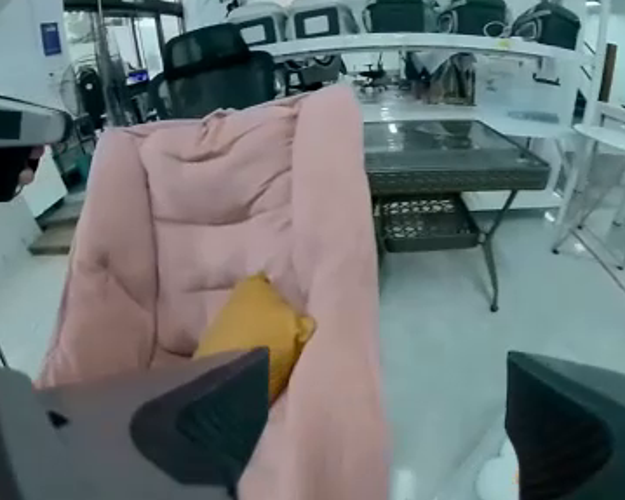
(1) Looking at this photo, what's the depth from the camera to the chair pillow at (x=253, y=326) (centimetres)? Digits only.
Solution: 41
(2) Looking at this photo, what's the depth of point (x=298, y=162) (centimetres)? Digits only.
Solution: 50
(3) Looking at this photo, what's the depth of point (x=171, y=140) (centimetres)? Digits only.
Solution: 55
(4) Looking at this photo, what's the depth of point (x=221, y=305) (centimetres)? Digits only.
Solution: 60
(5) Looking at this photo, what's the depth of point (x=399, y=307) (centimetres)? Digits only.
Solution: 107
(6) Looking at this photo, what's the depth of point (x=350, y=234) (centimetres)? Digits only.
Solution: 39
